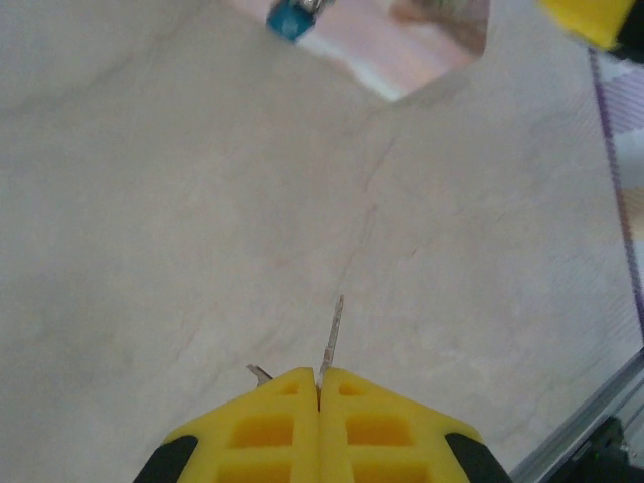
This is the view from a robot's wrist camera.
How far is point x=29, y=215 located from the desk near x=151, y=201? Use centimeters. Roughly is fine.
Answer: About 6 centimeters.
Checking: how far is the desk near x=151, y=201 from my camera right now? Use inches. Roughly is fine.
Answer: About 9 inches.
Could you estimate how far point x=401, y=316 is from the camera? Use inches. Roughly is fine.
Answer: About 13 inches.
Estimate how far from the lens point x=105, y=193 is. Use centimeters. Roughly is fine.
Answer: About 21 centimeters.
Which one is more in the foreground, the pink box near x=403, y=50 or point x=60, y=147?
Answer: Point x=60, y=147.
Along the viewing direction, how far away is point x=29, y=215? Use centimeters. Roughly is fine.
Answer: About 19 centimeters.
